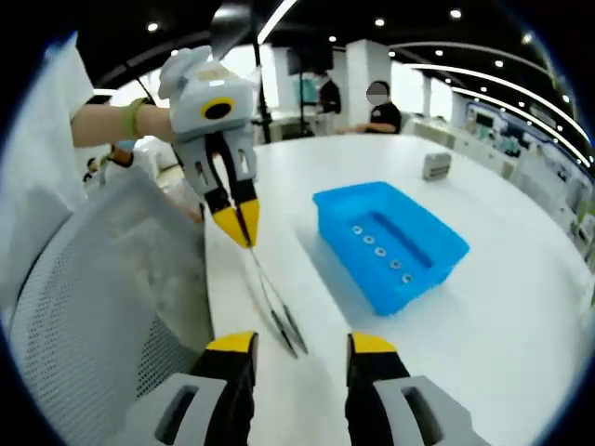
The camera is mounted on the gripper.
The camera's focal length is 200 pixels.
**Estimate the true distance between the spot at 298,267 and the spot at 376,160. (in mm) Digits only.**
447

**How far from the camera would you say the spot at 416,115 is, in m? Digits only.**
3.817

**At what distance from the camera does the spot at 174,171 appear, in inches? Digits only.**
127.7

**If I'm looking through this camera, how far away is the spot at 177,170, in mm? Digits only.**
3264

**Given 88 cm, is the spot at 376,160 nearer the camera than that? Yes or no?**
Yes.

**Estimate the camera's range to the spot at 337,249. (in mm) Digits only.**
228

